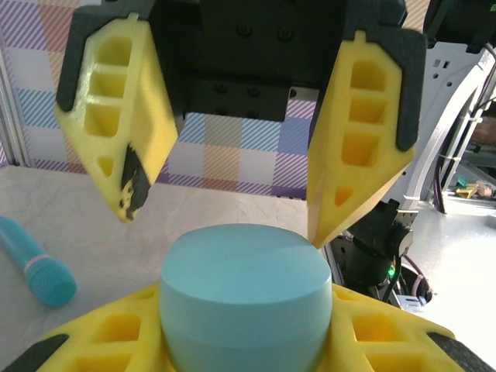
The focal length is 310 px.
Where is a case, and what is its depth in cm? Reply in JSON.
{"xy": [244, 298], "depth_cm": 5.8}
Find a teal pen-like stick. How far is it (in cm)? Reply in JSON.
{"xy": [35, 267], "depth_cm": 38.2}
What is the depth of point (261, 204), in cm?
65.2
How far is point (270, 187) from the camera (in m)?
0.771
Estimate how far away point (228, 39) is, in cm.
12.1
